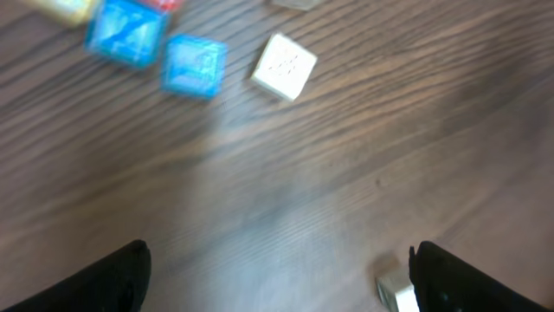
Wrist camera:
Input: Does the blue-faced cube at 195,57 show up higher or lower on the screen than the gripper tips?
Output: higher
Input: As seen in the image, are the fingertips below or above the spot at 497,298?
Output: above
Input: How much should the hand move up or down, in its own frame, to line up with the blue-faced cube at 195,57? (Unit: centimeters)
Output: up 5.3cm
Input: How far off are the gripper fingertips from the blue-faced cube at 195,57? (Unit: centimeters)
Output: around 11.6cm
